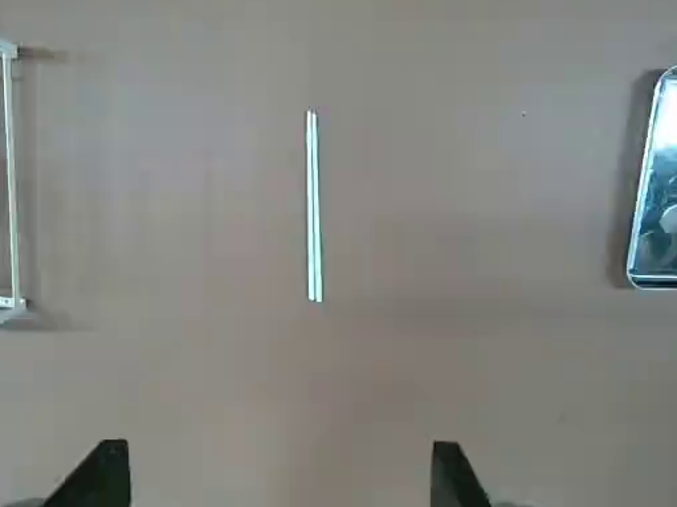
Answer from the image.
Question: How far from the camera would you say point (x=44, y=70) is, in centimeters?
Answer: That's 58.6 cm.

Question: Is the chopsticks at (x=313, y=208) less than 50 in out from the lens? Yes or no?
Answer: yes

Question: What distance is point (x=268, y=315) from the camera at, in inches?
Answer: Looks like 25.4 in.

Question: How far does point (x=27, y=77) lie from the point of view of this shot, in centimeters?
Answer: Its depth is about 58.6 cm.

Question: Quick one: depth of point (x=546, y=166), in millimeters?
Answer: 641 mm.

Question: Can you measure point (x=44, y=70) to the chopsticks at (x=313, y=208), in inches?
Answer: ~13.8 in

